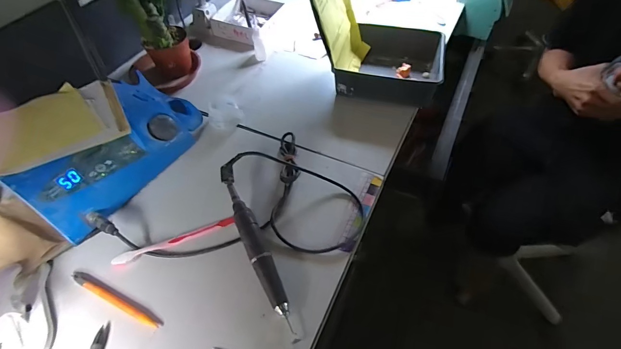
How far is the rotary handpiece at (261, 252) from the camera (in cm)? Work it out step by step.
Opposite edges: (223, 165), (295, 343)
Physical span parallel to the image plane ~ 23.3 cm
Apparent span = sqrt((295 - 223)**2 + (343 - 165)**2) = 192 px
Focal length ~ 350 px
Depth = focal length * physical span / apparent span = 350 * 23.3 / 192 = 42.5 cm
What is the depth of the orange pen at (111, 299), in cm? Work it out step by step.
Opposite edges: (73, 272), (161, 325)
Physical span parallel to the image plane ~ 11.9 cm
Apparent span = sqrt((161 - 73)**2 + (325 - 272)**2) = 103 px
Depth = focal length * physical span / apparent span = 350 * 11.9 / 103 = 40.4 cm
